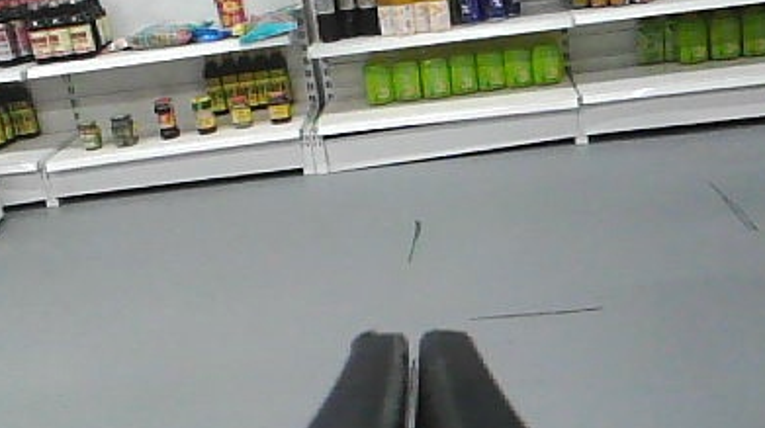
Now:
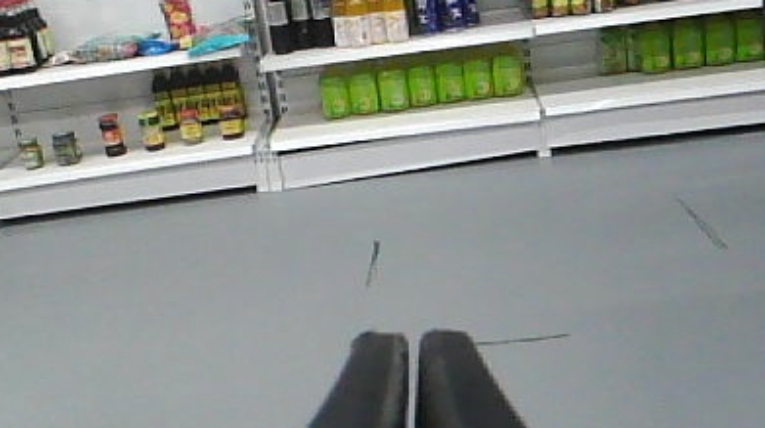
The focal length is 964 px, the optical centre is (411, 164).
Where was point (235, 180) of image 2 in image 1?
[283, 163]
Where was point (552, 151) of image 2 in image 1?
[589, 138]
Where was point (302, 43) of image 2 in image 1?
[348, 32]
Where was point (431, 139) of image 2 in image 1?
[471, 125]
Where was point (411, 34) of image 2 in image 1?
[454, 23]
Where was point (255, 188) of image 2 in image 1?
[301, 171]
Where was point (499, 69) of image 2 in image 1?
[539, 58]
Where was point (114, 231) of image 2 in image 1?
[168, 209]
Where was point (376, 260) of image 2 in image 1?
[417, 240]
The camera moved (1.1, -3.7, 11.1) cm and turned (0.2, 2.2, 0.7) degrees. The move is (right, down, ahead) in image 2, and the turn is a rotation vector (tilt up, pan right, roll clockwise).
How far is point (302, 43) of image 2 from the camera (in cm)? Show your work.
Same point in image 1: (348, 32)
Lens distortion: small
Corrected for the turn = (348, 32) rotated by (-0.2, -2.2, -0.7) degrees = (309, 36)
Parallax in x = 309 - 302 = 7 px, too small to triangulate
Estimated depth: about 319.7 cm
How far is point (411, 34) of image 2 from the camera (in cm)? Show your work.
Same point in image 1: (454, 23)
Lens distortion: small
Corrected for the turn = (454, 23) rotated by (-0.2, -2.2, -0.7) degrees = (415, 26)
Parallax in y = 26 - 34 = -8 px, too small to triangulate
Estimated depth: about 315.1 cm
